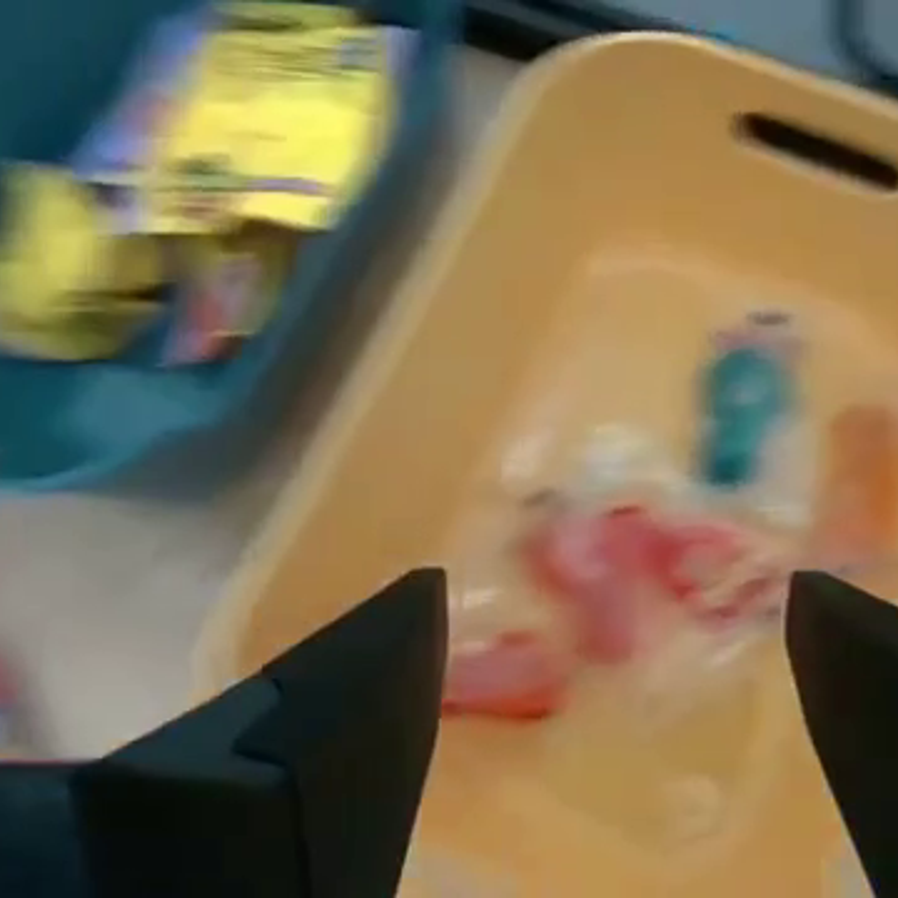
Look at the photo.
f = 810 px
[request] Am I to the right of the orange bin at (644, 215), meaning I should slide left? Return a boolean.
[reply] false
[request] Forward distance along the approach axis, fingertips to the orange bin in inches? Tell me briefly.
[reply] About 7 in along the axis.
